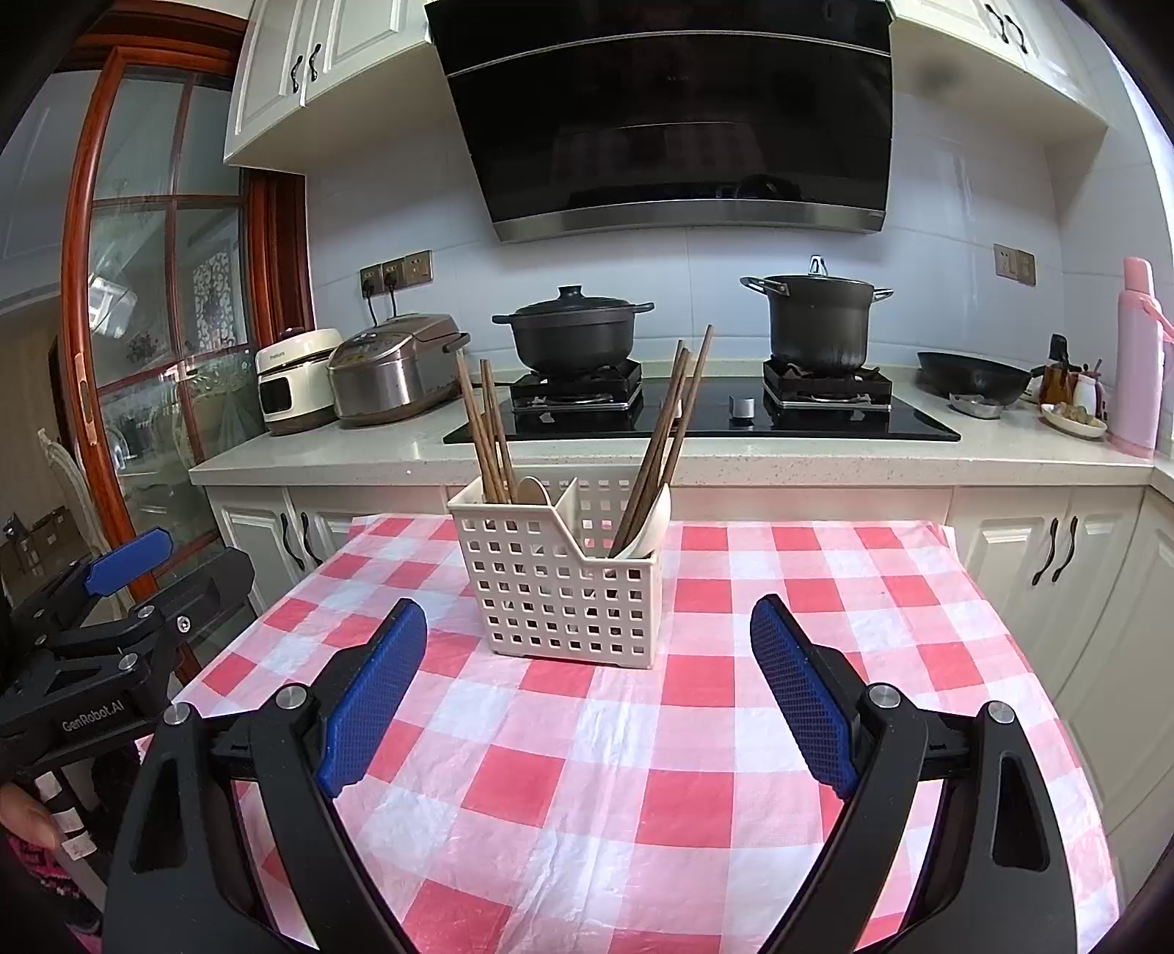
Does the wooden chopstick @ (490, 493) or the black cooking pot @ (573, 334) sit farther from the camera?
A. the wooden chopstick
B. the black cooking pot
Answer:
B
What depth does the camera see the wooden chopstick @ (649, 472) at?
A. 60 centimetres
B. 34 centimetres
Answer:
B
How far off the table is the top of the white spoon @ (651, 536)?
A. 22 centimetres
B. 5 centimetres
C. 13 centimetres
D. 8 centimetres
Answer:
C
